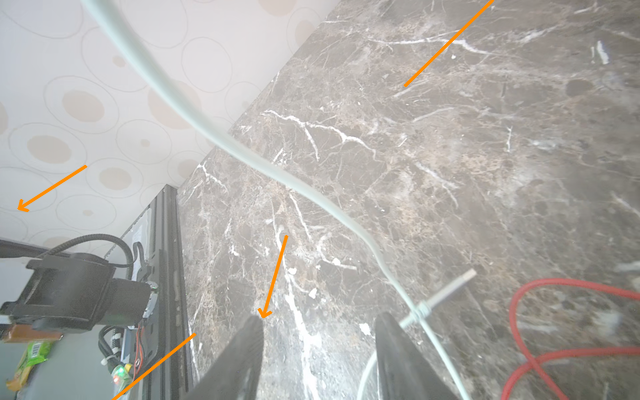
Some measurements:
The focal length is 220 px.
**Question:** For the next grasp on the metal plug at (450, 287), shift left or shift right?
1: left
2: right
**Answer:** 2

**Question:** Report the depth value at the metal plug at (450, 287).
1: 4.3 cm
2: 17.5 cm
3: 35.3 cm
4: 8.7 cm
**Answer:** 2

